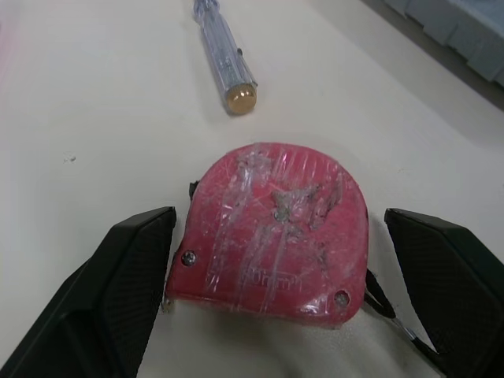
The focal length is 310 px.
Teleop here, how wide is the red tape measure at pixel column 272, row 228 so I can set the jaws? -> 0.050 m.
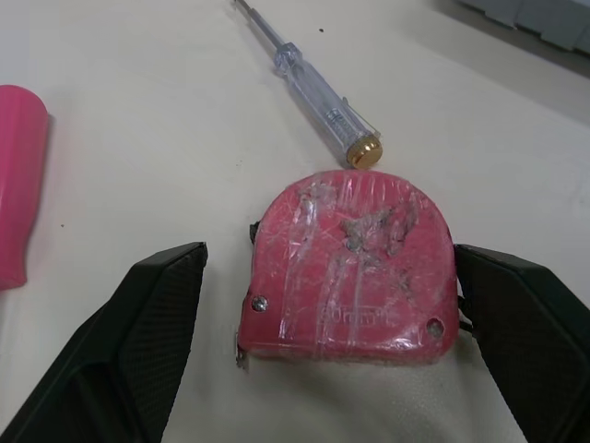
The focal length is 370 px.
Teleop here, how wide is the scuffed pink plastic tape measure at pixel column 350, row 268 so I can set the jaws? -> 0.051 m.
